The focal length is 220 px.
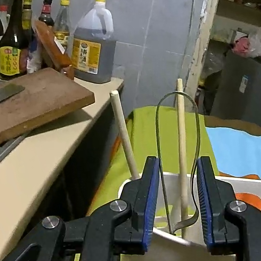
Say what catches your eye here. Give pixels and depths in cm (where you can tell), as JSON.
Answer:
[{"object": "thin wire-loop utensil", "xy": [176, 122]}, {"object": "cutting board", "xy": [7, 111], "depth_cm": 37.8}]

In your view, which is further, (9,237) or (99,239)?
(9,237)

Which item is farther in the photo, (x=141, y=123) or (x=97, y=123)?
(x=97, y=123)

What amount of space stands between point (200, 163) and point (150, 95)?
25.93 inches

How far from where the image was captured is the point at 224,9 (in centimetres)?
163.7

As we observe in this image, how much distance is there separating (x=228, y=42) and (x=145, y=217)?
1.960 metres

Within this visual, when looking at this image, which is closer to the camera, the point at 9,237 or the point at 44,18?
the point at 9,237

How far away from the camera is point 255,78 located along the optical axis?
0.978 metres

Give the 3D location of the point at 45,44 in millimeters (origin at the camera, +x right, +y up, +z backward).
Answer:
(-233, 217, -533)

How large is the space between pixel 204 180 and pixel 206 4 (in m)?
0.675

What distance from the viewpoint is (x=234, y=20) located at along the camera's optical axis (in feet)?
5.455

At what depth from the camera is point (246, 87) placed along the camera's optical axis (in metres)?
1.060

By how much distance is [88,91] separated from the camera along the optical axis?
17.03 inches

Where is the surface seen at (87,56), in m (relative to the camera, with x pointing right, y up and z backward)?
(-0.132, 0.211, -0.629)

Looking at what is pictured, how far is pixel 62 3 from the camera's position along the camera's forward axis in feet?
2.042

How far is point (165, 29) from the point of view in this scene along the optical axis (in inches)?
25.36

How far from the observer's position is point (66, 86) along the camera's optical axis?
45.7 centimetres

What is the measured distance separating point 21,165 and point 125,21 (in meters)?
0.545
